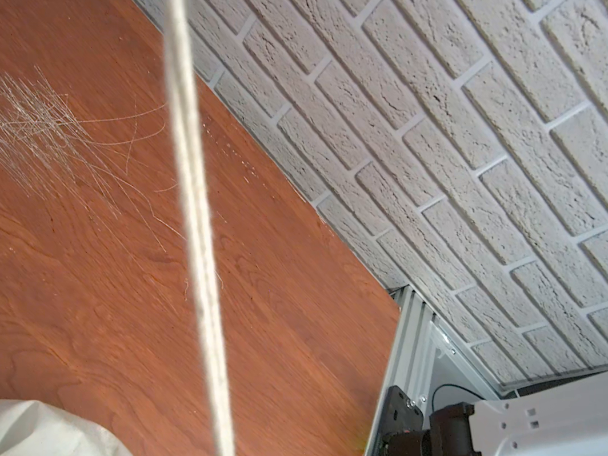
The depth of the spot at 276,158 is 0.699 meters.
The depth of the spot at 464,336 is 0.754 meters.
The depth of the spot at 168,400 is 0.344 meters.
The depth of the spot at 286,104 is 0.645 meters.
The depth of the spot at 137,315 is 0.363 meters.
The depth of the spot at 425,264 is 0.707 meters.
